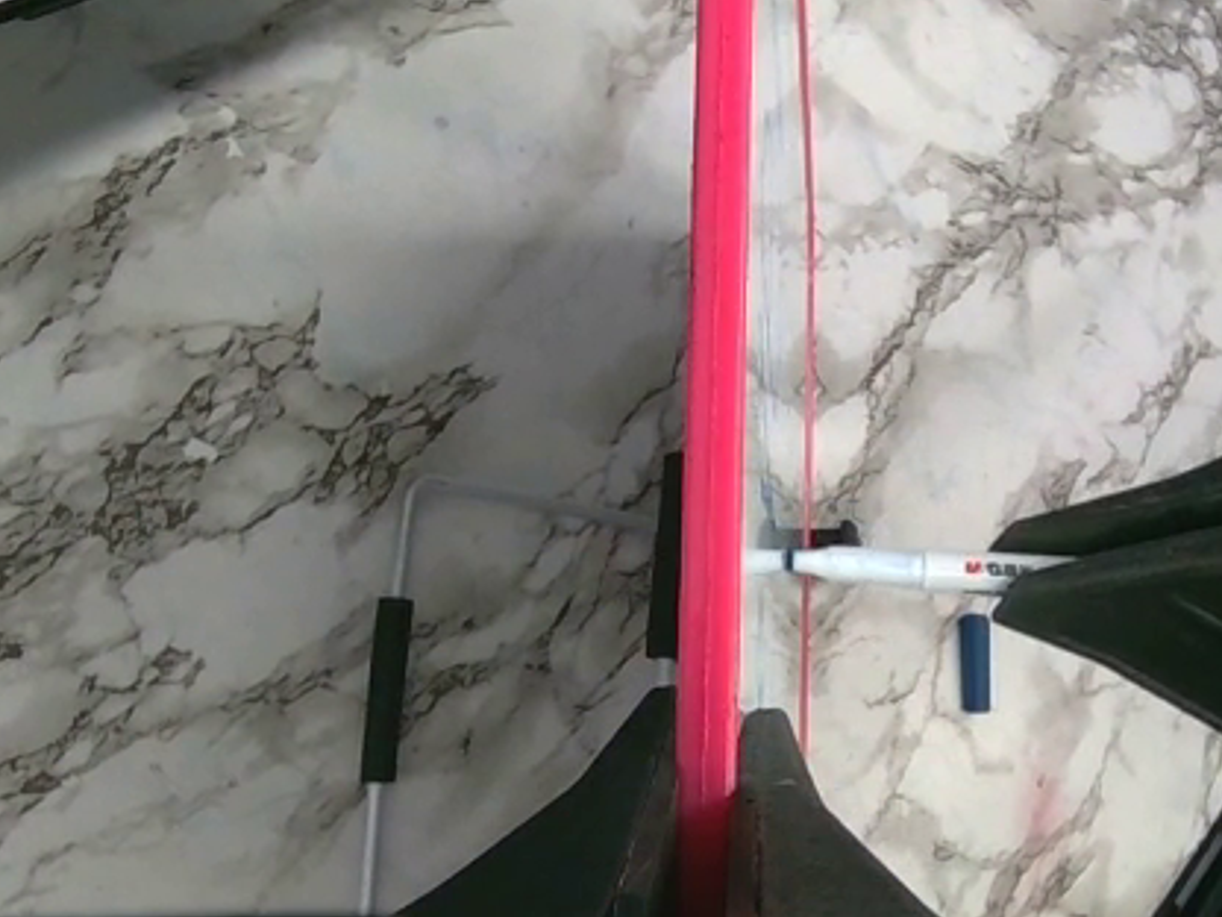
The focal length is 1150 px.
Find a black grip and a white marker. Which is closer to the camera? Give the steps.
Black grip: pixel (398, 612), depth ~ 33.9 cm
White marker: pixel (959, 574), depth ~ 25.8 cm
Depths: 25.8 < 33.9
Closer to the camera: white marker
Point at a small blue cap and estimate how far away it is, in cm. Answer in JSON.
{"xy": [976, 671], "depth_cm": 49.0}
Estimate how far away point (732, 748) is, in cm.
11.2
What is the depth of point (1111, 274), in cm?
58.3
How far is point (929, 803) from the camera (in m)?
0.475
